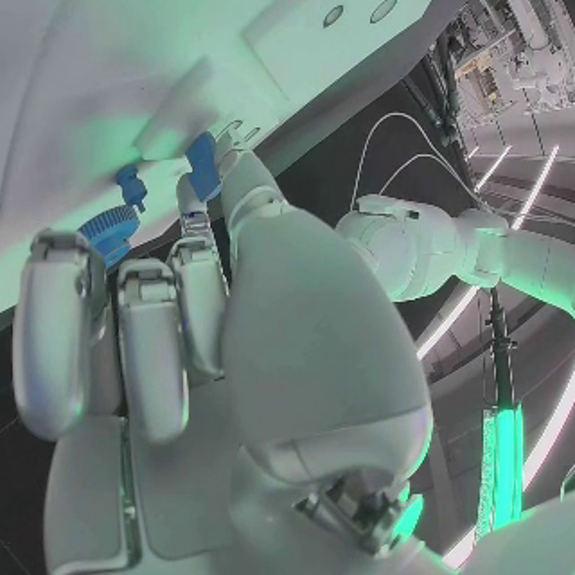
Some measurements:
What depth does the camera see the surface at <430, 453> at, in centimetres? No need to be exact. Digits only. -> 210
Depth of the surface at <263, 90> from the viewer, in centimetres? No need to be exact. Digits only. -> 13
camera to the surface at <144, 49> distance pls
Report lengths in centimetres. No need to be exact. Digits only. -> 5
